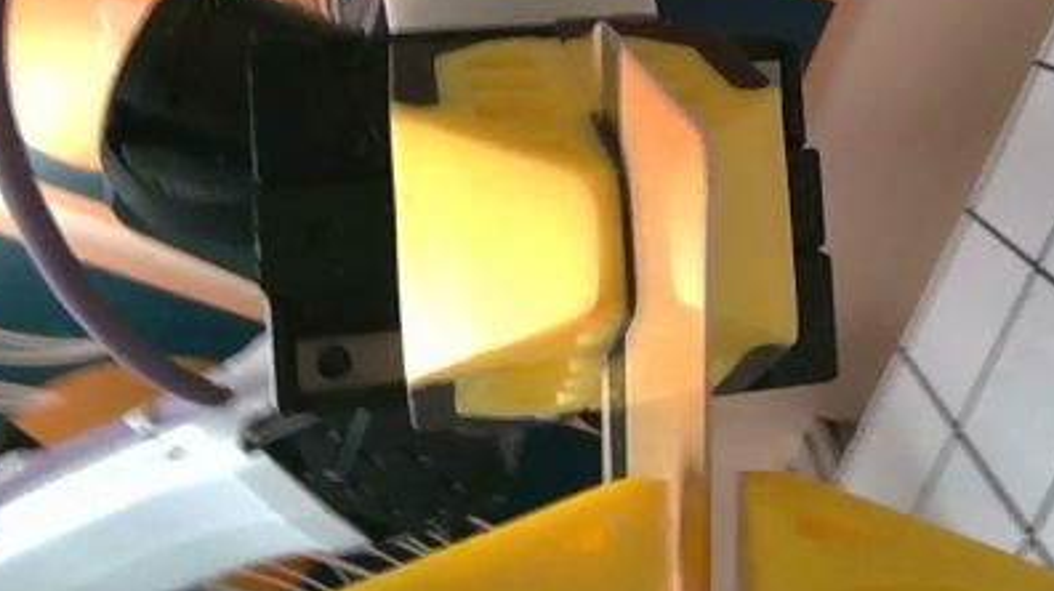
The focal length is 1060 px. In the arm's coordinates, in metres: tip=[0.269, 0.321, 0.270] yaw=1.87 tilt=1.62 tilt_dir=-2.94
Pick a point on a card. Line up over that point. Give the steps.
Card: at (664, 294)
Spot straight below the gripper: below the picture
Error right in the picture ≈ 0.014 m
Error up in the picture ≈ 0.011 m
Picture right, in the arm's axes = (cos(yaw), sin(yaw)) = (cos(1.87), sin(1.87)) = (-0.295, 0.956)
Picture up, in the arm's axes = (-sin(yaw), cos(yaw)) = (-0.956, -0.295)
Move = error right × picture right + error up × picture up = 0.014 × (-0.295, 0.956) + 0.011 × (-0.956, -0.295) = (-0.015, 0.010) m
New position = tip + move = (0.269, 0.321) + (-0.015, 0.010) = (0.254, 0.331) m
Distance to move = √((-0.015)² + 0.010²) = 0.018 m
Lined up before the move (within 0.02 m)? 0.018 < 0.02, so yes
